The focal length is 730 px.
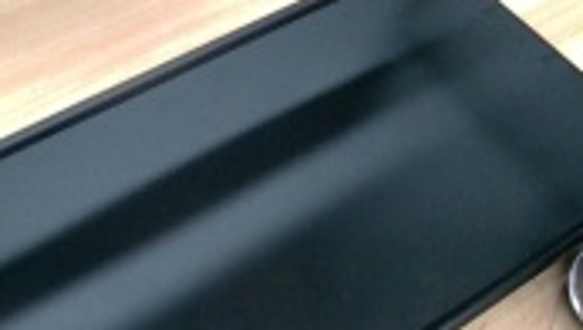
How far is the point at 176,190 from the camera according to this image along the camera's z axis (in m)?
0.345

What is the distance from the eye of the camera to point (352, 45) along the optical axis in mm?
404

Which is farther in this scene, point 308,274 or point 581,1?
point 581,1

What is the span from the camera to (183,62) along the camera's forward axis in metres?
0.379

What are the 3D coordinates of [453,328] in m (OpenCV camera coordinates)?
(0.068, 0.070, 0.325)

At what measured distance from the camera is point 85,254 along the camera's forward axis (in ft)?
1.061

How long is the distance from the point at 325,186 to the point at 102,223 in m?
0.106

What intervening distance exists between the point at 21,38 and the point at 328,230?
0.653 ft

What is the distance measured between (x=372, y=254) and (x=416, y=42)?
0.133 metres

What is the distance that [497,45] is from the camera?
417mm

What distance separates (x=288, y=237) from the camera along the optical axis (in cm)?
33.7

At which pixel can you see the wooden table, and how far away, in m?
(45, 45), 0.390 m

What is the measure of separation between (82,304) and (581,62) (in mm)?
298

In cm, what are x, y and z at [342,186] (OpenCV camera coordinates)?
(2.3, 1.1, 35.4)

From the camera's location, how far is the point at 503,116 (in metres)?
0.389

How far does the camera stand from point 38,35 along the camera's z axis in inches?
15.47
